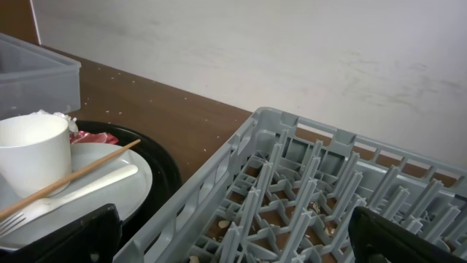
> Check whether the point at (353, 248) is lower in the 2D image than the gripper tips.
yes
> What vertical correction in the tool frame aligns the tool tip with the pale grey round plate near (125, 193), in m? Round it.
0.14 down
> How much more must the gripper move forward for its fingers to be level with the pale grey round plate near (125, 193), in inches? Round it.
7
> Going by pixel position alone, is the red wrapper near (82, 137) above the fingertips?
yes
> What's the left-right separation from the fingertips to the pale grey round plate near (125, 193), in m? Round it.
0.14 to the left
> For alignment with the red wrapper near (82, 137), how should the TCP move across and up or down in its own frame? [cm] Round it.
25 to the left, 10 down
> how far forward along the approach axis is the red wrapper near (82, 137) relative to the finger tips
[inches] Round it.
11
